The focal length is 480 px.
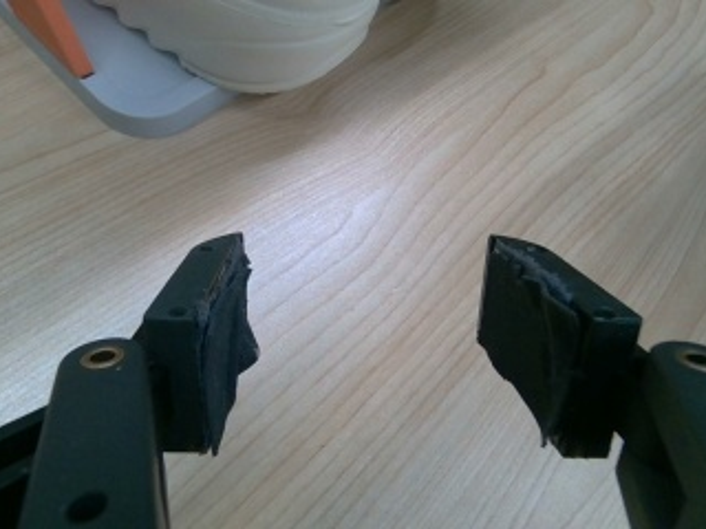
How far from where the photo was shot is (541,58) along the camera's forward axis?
10.88 inches

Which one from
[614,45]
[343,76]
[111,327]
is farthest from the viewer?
[614,45]

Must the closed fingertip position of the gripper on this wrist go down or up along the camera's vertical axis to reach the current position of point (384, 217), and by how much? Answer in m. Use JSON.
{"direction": "up", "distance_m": 0.022}

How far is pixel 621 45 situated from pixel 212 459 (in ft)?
1.075

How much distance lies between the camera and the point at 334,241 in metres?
0.189

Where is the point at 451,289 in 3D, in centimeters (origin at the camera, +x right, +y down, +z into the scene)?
(3.9, 1.0, 19.7)

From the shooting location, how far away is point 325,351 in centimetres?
17.1

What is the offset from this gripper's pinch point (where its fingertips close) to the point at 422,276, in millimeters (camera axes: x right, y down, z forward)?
(26, 3, 83)

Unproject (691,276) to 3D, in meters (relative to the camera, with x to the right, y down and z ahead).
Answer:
(0.163, 0.006, 0.243)

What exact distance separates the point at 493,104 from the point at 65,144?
19.8cm

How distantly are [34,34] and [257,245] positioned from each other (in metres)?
0.116

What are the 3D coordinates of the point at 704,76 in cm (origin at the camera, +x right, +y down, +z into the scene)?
(22.2, -12.0, 31.9)

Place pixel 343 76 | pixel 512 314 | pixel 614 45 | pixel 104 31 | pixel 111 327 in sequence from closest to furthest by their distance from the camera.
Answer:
pixel 512 314, pixel 111 327, pixel 104 31, pixel 343 76, pixel 614 45

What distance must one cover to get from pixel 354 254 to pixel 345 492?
85 mm

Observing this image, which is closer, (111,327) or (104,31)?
(111,327)

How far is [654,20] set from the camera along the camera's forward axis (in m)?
0.328

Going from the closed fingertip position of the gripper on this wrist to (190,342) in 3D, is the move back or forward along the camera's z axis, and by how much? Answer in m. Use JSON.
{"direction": "back", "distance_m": 0.041}

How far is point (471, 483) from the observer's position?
0.553 ft

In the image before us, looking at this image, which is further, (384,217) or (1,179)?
(384,217)

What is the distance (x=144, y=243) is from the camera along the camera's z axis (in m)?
0.165

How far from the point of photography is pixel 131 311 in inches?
6.09

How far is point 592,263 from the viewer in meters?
0.226

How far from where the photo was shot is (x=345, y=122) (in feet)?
0.706

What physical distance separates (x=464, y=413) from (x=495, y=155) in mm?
124

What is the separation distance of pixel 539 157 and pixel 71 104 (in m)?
0.212

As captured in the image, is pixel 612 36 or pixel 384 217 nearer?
pixel 384 217

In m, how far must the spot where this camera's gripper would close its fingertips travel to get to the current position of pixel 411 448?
0.084
